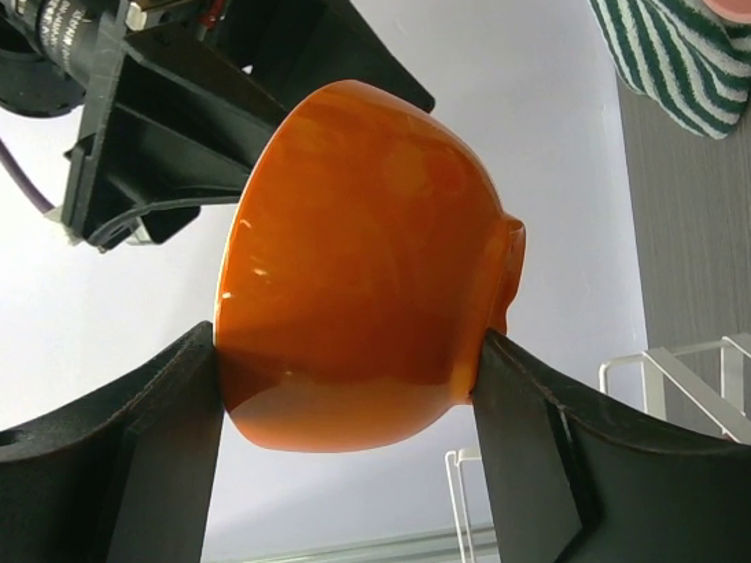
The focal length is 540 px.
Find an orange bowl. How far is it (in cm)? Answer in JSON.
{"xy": [371, 268], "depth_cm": 12.5}
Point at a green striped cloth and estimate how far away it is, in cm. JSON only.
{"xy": [680, 55], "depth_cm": 36.8}
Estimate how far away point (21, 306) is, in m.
0.690
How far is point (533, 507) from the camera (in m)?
0.094
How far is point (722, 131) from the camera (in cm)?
38.6
